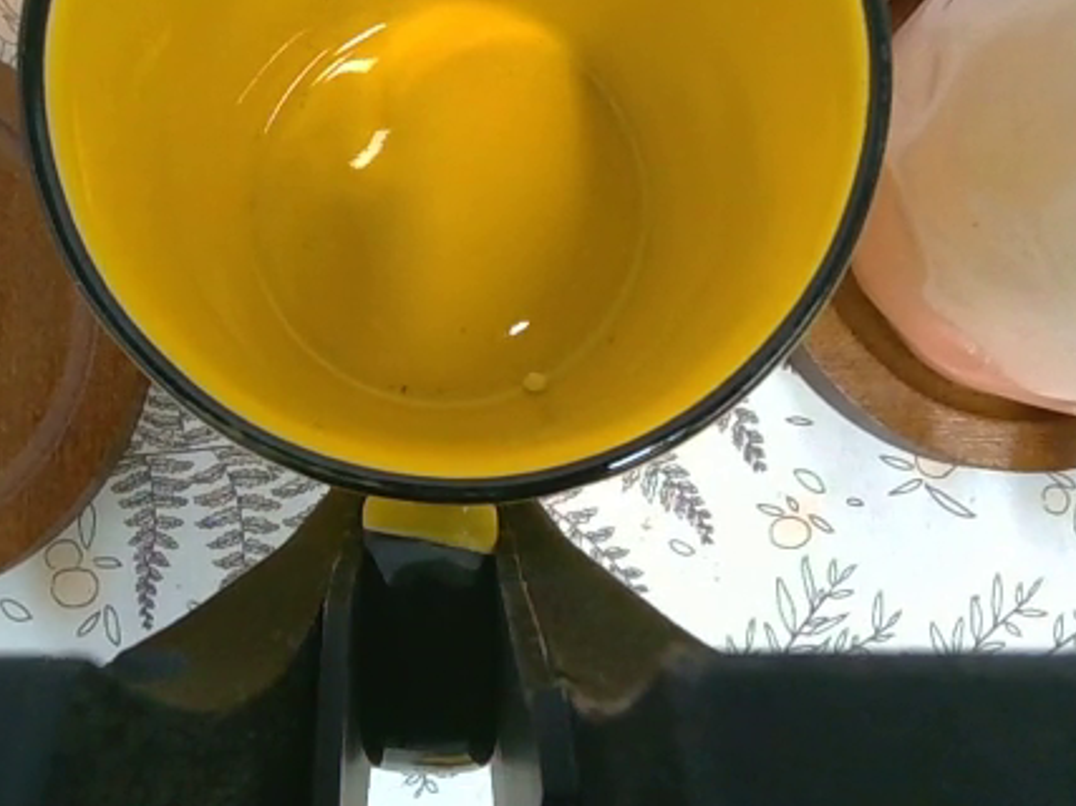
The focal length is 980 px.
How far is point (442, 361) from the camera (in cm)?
17.0
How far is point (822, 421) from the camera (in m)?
0.195
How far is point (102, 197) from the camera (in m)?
0.100
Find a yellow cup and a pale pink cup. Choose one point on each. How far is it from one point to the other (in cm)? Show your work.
Yellow cup: pixel (457, 79), depth ≈ 16.4 cm
Pale pink cup: pixel (1057, 250), depth ≈ 12.4 cm
Difference in the image plane ≈ 8.3 cm
Depth difference = 16.4 - 12.4 = 4.0 cm
Distance = √(difference in the image plane² + depth difference²) = √(8.3² + 4.0²) = 9.2 cm
